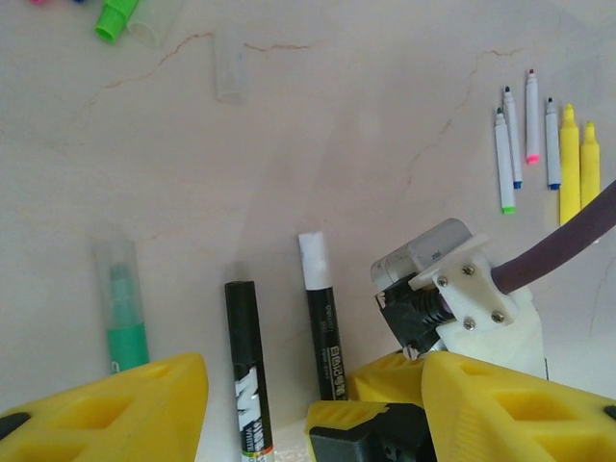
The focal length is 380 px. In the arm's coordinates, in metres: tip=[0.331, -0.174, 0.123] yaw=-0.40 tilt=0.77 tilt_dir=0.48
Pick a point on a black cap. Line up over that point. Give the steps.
Black cap: at (241, 308)
Going straight down, the gripper lands at: (200, 326)
Offset right in the image: about 0.017 m
Offset up in the image: about 0.008 m
Image right, in the arm's axes = (cos(yaw), sin(yaw)) = (cos(-0.40), sin(-0.40)) = (0.921, -0.389)
Image up, in the arm's axes = (-sin(yaw), cos(yaw)) = (0.389, 0.921)
Move = offset right * image right + offset up * image up = 0.017 * (0.921, -0.389) + 0.008 * (0.389, 0.921) = (0.019, 0.001) m
Goal = tip + move = (0.331, -0.174) + (0.019, 0.001) = (0.350, -0.173) m
Distance to move = sqrt(0.019^2 + 0.001^2) = 0.019 m
Lined up before moving (within 0.02 m)? 0.019 < 0.02, so yes
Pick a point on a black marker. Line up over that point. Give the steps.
Black marker: at (245, 366)
Going straight down, the gripper lands at: (200, 326)
Offset right in the image: about 0.019 m
Offset up in the image: about -0.018 m
Image right, in the arm's axes = (cos(yaw), sin(yaw)) = (cos(-0.40), sin(-0.40)) = (0.921, -0.389)
Image up, in the arm's axes = (-sin(yaw), cos(yaw)) = (0.389, 0.921)
Move = offset right * image right + offset up * image up = 0.019 * (0.921, -0.389) + (-0.018) * (0.389, 0.921) = (0.010, -0.024) m
Goal = tip + move = (0.331, -0.174) + (0.010, -0.024) = (0.341, -0.198) m
Distance to move = sqrt(0.010^2 + (-0.024)^2) = 0.026 m
Lined up before moving (within 0.02 m)? 0.026 >= 0.02, so no
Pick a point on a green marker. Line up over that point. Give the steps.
Green marker: at (125, 337)
Going straight down, the gripper lands at: (200, 326)
Offset right in the image: about -0.033 m
Offset up in the image: about -0.001 m
Image right, in the arm's axes = (cos(yaw), sin(yaw)) = (cos(-0.40), sin(-0.40)) = (0.921, -0.389)
Image up, in the arm's axes = (-sin(yaw), cos(yaw)) = (0.389, 0.921)
Move = offset right * image right + offset up * image up = -0.033 * (0.921, -0.389) + (-0.001) * (0.389, 0.921) = (-0.031, 0.012) m
Goal = tip + move = (0.331, -0.174) + (-0.031, 0.012) = (0.300, -0.162) m
Distance to move = sqrt((-0.031)^2 + 0.012^2) = 0.033 m
Lined up before moving (within 0.02 m)? 0.033 >= 0.02, so no
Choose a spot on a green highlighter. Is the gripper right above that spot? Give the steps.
Green highlighter: at (115, 17)
Going straight down, the gripper lands at: (200, 326)
Offset right in the image: about -0.044 m
Offset up in the image: about 0.137 m
Image right, in the arm's axes = (cos(yaw), sin(yaw)) = (cos(-0.40), sin(-0.40)) = (0.921, -0.389)
Image up, in the arm's axes = (-sin(yaw), cos(yaw)) = (0.389, 0.921)
Move = offset right * image right + offset up * image up = -0.044 * (0.921, -0.389) + 0.137 * (0.389, 0.921) = (0.013, 0.143) m
Goal = tip + move = (0.331, -0.174) + (0.013, 0.143) = (0.344, -0.031) m
Distance to move = sqrt(0.013^2 + 0.143^2) = 0.144 m
Lined up (within 0.02 m)? 0.144 >= 0.02, so no
